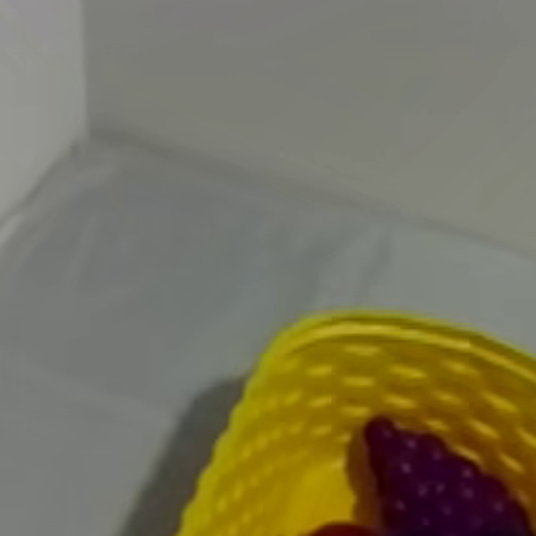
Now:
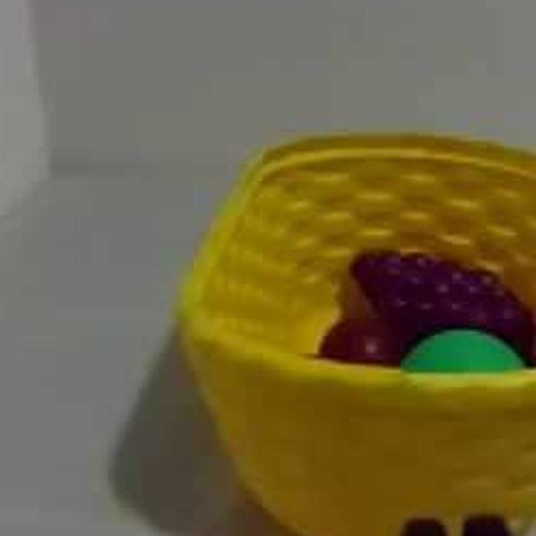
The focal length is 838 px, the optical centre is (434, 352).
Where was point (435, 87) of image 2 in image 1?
[519, 154]
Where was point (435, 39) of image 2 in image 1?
[531, 107]
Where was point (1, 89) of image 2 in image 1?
[34, 61]
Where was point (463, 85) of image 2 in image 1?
out of view
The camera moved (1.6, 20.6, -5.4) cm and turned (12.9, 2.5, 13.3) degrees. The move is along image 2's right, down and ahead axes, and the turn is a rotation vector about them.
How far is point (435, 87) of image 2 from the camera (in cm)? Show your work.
Same point in image 1: (519, 154)
Lens distortion: too large to triangulate
Depth by eye ~ 67.6 cm
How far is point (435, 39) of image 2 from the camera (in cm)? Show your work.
Same point in image 1: (531, 107)
Lens distortion: too large to triangulate
Depth by eye ~ 65.3 cm
